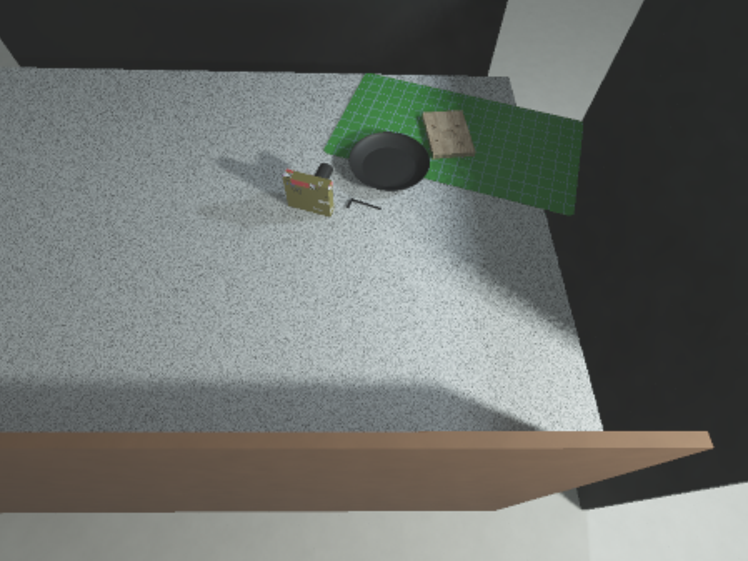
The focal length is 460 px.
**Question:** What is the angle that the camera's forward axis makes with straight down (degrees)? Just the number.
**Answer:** 30

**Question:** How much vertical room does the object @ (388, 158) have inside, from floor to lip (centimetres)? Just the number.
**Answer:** 2.4

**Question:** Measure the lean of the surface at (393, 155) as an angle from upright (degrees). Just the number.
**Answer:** 88

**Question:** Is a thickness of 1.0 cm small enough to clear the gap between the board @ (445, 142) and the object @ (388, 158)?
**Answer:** yes

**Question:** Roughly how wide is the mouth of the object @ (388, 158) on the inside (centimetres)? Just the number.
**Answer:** 20.0

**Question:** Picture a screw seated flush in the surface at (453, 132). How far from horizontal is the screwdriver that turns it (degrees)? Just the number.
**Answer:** 88

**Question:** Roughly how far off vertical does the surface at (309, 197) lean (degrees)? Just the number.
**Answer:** 0

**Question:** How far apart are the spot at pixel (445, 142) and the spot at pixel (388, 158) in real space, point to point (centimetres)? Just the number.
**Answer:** 15.8

